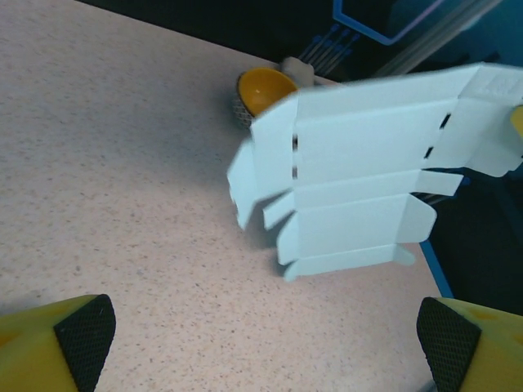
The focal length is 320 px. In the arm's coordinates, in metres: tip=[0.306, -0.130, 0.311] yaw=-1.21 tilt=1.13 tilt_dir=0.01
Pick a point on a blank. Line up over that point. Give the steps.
Blank: at (368, 171)
Going straight down, the gripper lands at: (86, 361)
Offset right in the picture ≈ 0.199 m
Offset up in the picture ≈ 0.184 m
Picture right, in the arm's axes = (cos(yaw), sin(yaw)) = (cos(-1.21), sin(-1.21)) = (0.353, -0.936)
Picture up, in the arm's axes = (-sin(yaw), cos(yaw)) = (0.936, 0.353)
Move = offset right × picture right + offset up × picture up = 0.199 × (0.353, -0.936) + 0.184 × (0.936, 0.353) = (0.242, -0.121) m
Goal = tip + move = (0.306, -0.130) + (0.242, -0.121) = (0.548, -0.251) m
Length of the move = √(0.242² + (-0.121)²) = 0.271 m
Lined up to begin with (within 0.02 m)? 0.271 ≥ 0.02, so no
